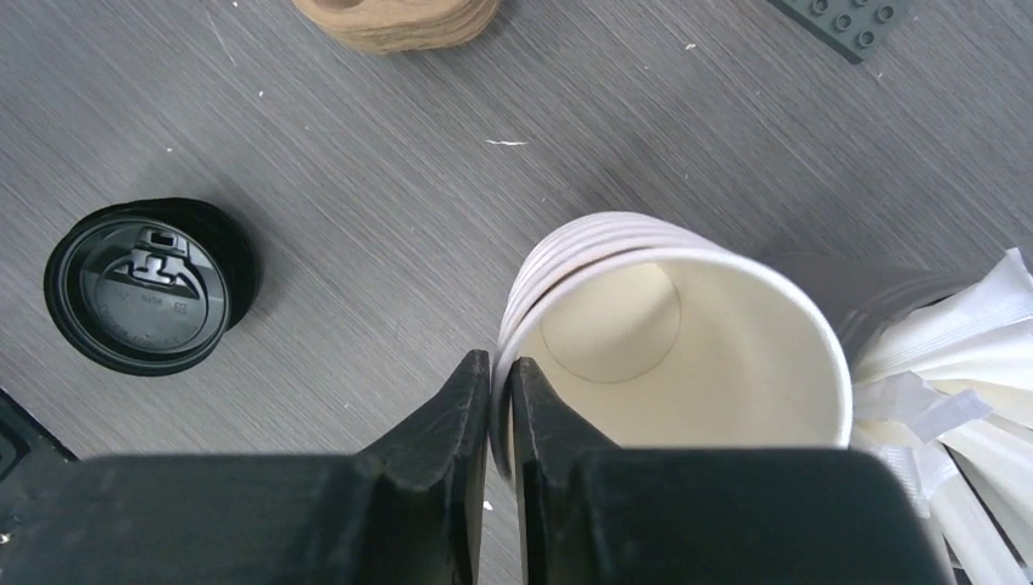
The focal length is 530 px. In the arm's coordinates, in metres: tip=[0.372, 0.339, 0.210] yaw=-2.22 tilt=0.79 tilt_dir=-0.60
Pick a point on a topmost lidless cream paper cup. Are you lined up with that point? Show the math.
Topmost lidless cream paper cup: pixel (679, 341)
Where the gripper would land, going straight down: (499, 363)
Offset right in the picture ≈ 0.065 m
Offset up in the picture ≈ -0.002 m
Picture right, in the arm's axes = (cos(yaw), sin(yaw)) = (cos(-2.22), sin(-2.22)) = (-0.605, -0.797)
Picture up, in the arm's axes = (-sin(yaw), cos(yaw)) = (0.797, -0.605)
Move = offset right · picture right + offset up · picture up = 0.065 · (-0.605, -0.797) + (-0.002) · (0.797, -0.605) = (-0.041, -0.051) m
Goal = tip + move = (0.372, 0.339) + (-0.041, -0.051) = (0.331, 0.288) m
Length of the move = √((-0.041)² + (-0.051)²) = 0.065 m
Lined up (within 0.02 m)? 0.065 ≥ 0.02, so no
